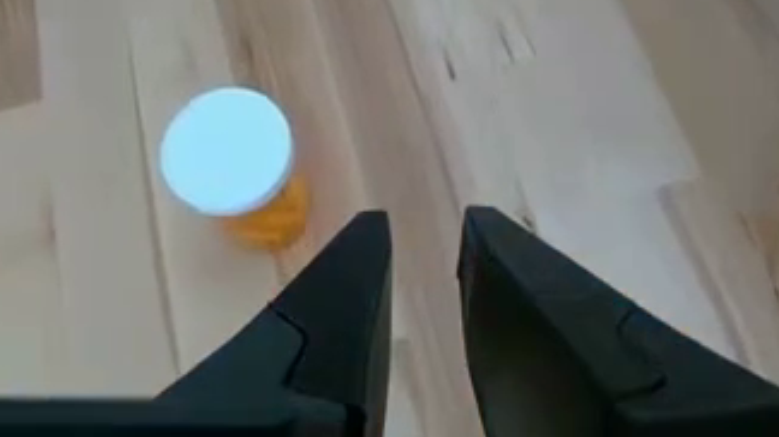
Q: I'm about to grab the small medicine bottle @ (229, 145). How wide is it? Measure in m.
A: Looks like 0.042 meters.
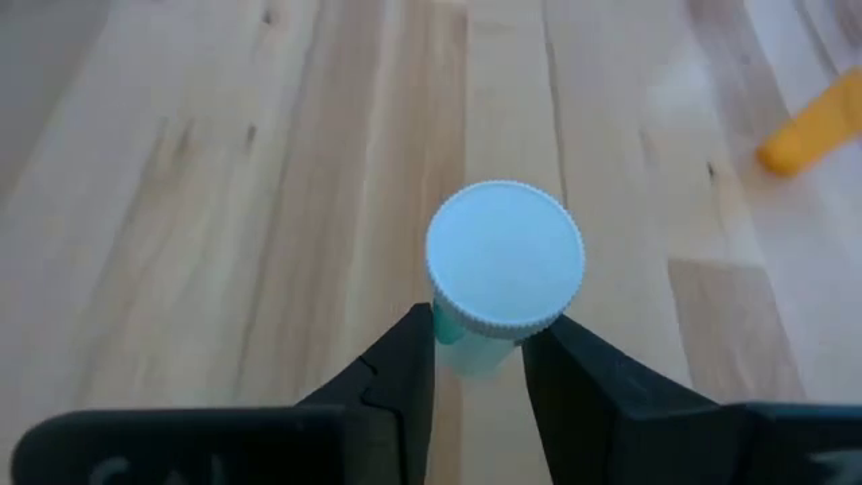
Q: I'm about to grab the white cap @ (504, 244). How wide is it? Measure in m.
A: Looks like 0.026 meters.
